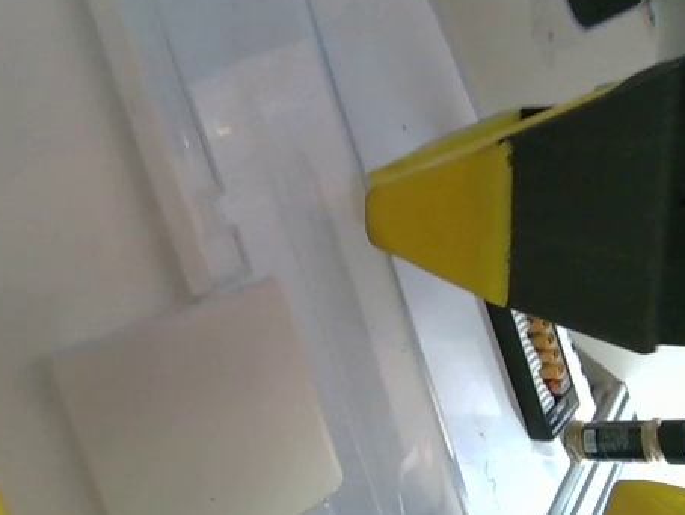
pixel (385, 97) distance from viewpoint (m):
0.45
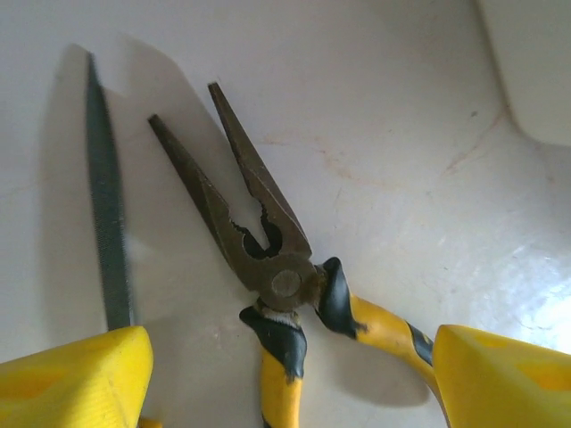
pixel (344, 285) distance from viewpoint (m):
0.11
